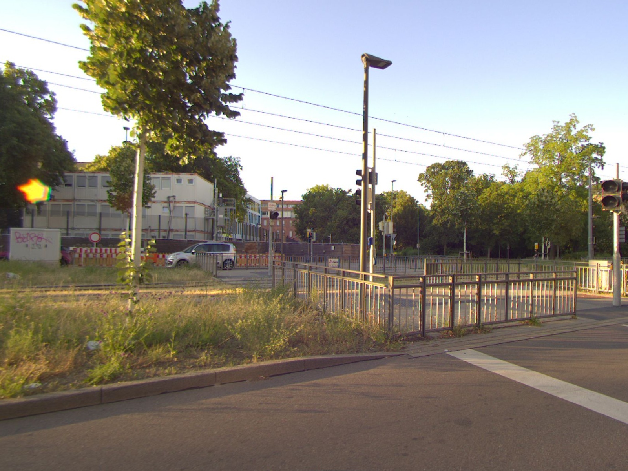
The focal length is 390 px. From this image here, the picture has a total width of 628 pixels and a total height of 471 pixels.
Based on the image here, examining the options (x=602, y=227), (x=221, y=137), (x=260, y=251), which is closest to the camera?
(x=221, y=137)

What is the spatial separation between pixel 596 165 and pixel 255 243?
52.3 metres

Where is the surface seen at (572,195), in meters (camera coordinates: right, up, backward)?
(39.57, 5.91, -57.00)

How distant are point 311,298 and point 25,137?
34958 mm

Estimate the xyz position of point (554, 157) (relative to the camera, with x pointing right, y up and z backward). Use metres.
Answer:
(36.59, 11.32, -56.79)

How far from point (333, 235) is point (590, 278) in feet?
132

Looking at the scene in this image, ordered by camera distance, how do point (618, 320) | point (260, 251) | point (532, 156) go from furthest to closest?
point (532, 156) > point (260, 251) > point (618, 320)

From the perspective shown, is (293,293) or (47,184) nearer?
(293,293)

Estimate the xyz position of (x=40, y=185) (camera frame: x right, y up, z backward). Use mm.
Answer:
(-23626, 4169, -35046)

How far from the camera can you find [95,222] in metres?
40.6

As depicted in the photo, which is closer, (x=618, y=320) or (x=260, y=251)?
(x=618, y=320)

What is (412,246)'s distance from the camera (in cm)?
6892

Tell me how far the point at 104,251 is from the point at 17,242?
6.11 metres

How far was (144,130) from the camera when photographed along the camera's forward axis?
6.21m

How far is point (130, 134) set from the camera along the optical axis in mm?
5714

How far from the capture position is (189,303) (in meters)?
7.84

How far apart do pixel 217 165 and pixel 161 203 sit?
991 inches

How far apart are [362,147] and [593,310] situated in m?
6.28

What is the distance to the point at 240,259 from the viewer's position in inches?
927

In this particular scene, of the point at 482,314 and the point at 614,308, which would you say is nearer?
the point at 482,314

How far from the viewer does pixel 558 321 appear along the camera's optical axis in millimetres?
6975

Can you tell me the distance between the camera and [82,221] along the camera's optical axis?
133 ft

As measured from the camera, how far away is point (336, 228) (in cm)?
4989
